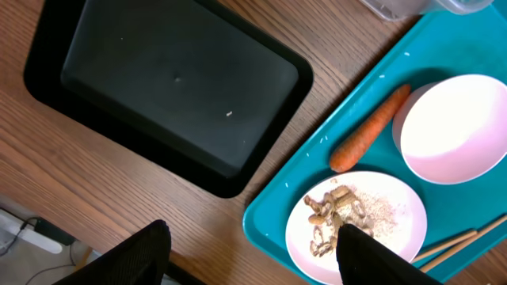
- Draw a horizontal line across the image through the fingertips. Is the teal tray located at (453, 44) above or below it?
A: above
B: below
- A
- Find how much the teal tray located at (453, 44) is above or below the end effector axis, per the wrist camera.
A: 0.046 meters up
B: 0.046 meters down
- A
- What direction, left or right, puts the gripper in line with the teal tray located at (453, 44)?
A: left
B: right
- B
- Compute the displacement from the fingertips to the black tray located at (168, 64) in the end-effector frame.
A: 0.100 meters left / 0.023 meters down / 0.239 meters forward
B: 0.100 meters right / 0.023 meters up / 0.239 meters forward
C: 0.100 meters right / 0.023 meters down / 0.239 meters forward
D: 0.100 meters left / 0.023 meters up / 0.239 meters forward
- D
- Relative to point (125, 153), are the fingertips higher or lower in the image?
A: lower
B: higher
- A
